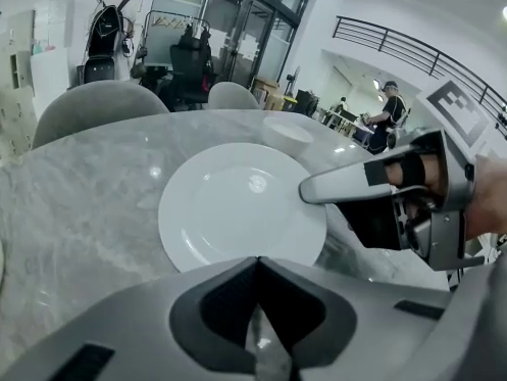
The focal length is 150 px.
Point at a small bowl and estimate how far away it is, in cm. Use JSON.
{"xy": [284, 136], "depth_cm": 24.0}
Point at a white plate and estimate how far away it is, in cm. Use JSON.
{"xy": [232, 201], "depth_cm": 14.6}
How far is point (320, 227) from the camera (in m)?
0.139
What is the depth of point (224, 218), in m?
0.139
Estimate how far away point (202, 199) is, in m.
0.140
